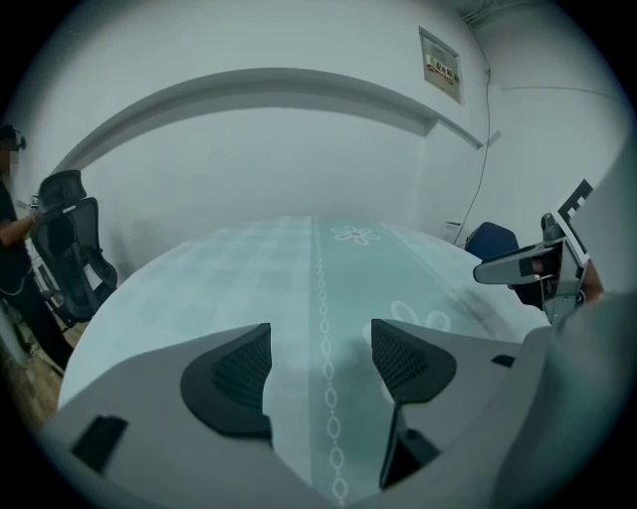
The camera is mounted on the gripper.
<question>Which one is deeper in the image, the surface at (290, 329) or the surface at (292, 353)? Return JSON.</question>
<answer>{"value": "surface at (290, 329)"}</answer>
<question>Tell me the distance from the viewpoint to the surface at (444, 276). In centimeters, please. Return JSON.</question>
<answer>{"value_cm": 26.4}</answer>
<question>Which one is farther, camera-wise: the surface at (427, 310) or the surface at (328, 241)? Return JSON.</question>
<answer>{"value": "surface at (328, 241)"}</answer>
<question>Depth of the surface at (391, 165) from the viewer? In centimeters, please. Return JSON.</question>
<answer>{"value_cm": 89.1}</answer>
<question>Are the camera and the surface at (213, 206) separated by more than 200 cm? Return JSON.</question>
<answer>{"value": false}</answer>
